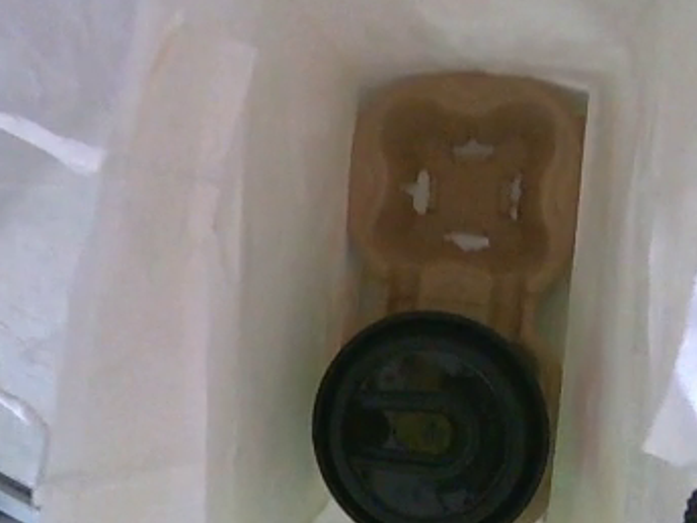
Depth-wise, which is further back, the cardboard carrier at pixel <471, 181> or point <414, 465>? Tell me briefly. The cardboard carrier at pixel <471, 181> is further away.
between point <225, 98> and point <341, 57> which is further from camera
Tell me briefly. Point <341, 57> is more distant.
What's the camera depth reading for the paper bag at pixel <187, 272>? Tell me briefly. Looks like 210 millimetres.
